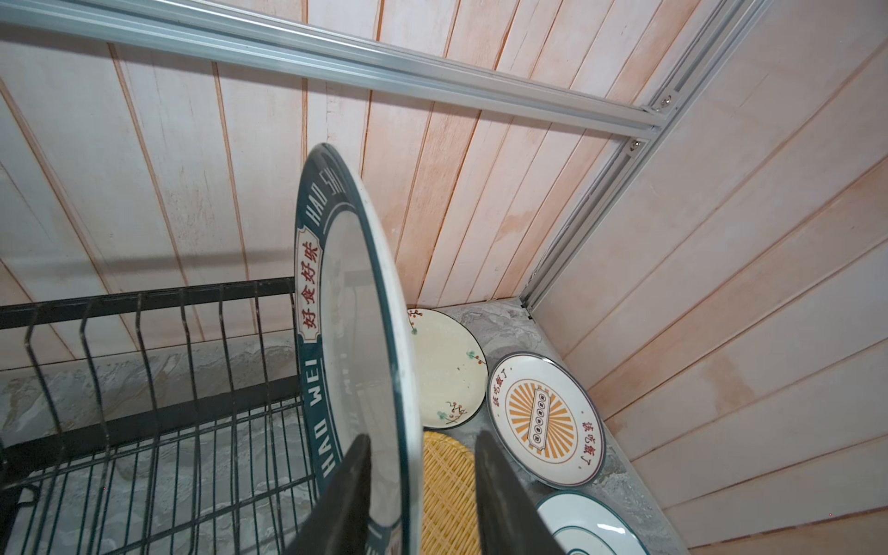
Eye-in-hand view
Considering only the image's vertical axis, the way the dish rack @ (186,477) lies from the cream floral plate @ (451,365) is down.
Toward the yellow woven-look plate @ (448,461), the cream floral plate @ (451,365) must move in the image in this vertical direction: down.
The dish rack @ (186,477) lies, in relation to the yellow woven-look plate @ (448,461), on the left side of it in the image.
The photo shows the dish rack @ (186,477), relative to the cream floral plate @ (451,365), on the left.
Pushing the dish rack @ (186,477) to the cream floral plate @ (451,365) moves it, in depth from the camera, farther
